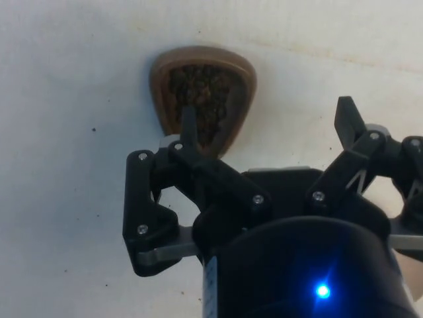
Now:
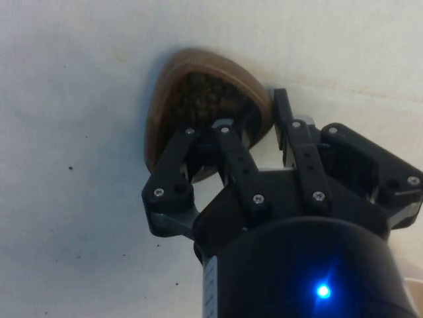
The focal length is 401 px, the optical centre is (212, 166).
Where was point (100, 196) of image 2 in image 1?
[118, 157]
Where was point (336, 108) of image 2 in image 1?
[330, 76]
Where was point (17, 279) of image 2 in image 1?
[39, 237]
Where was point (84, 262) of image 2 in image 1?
[102, 220]
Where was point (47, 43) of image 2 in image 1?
[76, 13]
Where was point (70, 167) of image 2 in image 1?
[93, 129]
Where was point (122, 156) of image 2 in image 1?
[139, 119]
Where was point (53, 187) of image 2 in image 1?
[77, 147]
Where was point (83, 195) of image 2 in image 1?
[103, 155]
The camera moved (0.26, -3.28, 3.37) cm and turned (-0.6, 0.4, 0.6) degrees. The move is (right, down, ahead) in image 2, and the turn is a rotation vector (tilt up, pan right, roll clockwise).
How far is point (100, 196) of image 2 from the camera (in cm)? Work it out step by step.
Match in image 1: (118, 157)
Lens distortion: small
With the camera's turn undone = (118, 157) rotated by (0.6, -0.4, -0.6) degrees = (115, 154)
Shift in y = 154 − 196 = -42 px
Pixels from centre = 154 − 166 = -12 px
Depth = (focal length × move down − pixels from centre × move ahead) / shift = (401 × (-3.28) − (-12) × 3.37) / (-42) = (-1315.28 − (-40.44)) / (-42) = -1274.84 / (-42) = 30.4 cm
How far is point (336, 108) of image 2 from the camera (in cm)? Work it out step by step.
Match in image 1: (330, 76)
Lens distortion: small
With the camera's turn undone = (330, 76) rotated by (0.6, -0.4, -0.6) degrees = (326, 71)
Shift in y = 71 − 108 = -37 px
Pixels from centre = 71 − 166 = -95 px
Depth = (focal length × move down − pixels from centre × move ahead) / shift = (401 × (-3.28) − (-95) × 3.37) / (-37) = (-1315.28 − (-320.15)) / (-37) = -995.13 / (-37) = 26.9 cm
